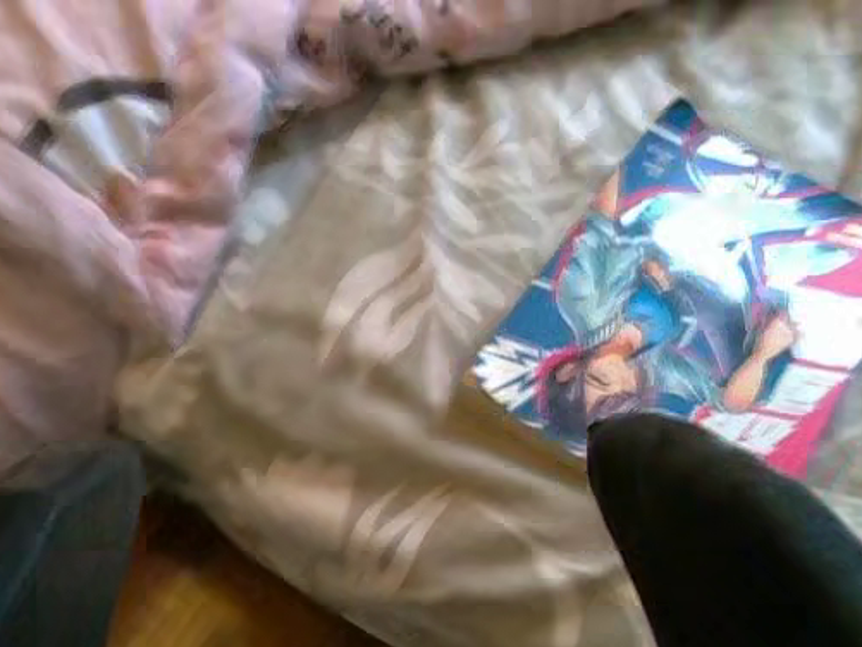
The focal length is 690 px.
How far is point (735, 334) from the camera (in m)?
0.295
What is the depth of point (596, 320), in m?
0.297
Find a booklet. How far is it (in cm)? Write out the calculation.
Position in the image: (711, 293)
Edge pixels: (566, 241), (841, 395)
Apparent size = √((841 - 566)² + (395 - 241)²) = 315 px
Physical size ≈ 13.2 cm
Depth = focal length · physical size / apparent size = 690 · 13.2 / 315 = 28.9 cm
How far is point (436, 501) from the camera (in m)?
0.296
